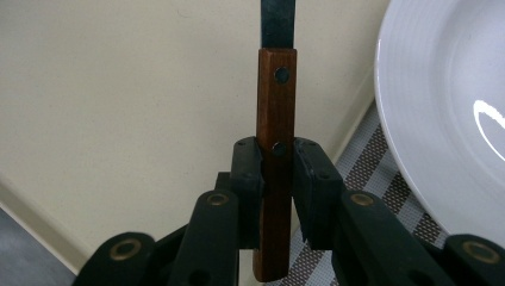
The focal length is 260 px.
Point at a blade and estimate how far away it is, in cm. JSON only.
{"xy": [278, 22], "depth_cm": 8.7}
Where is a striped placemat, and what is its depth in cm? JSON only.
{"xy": [367, 168], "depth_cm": 15.2}
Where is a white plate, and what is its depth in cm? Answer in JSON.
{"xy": [441, 58], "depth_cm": 13.4}
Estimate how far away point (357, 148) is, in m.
0.155
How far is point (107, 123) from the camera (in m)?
0.188
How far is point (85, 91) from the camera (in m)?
0.196
